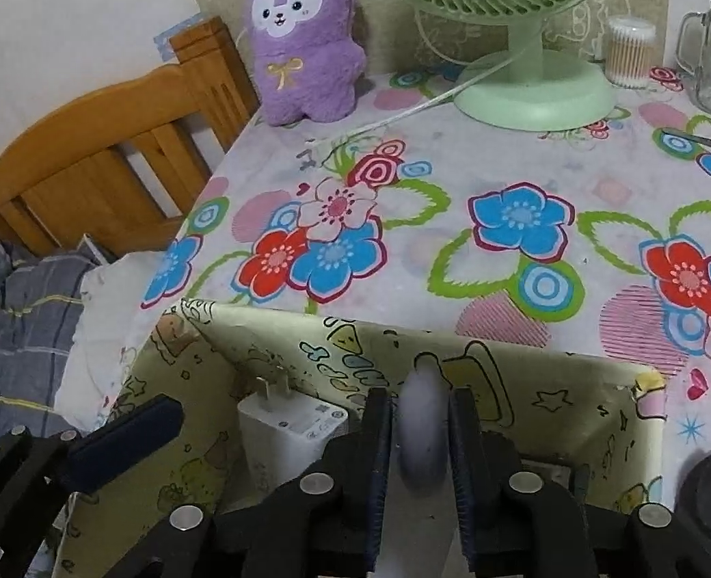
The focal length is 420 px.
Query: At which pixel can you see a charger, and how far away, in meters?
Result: column 291, row 444, 0.160 m
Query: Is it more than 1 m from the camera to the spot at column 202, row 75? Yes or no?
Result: No.
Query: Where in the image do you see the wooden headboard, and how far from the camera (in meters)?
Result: column 100, row 163, 0.648 m
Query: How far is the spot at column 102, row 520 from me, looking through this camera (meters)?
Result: 0.130 m.
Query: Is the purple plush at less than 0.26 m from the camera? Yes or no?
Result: No.
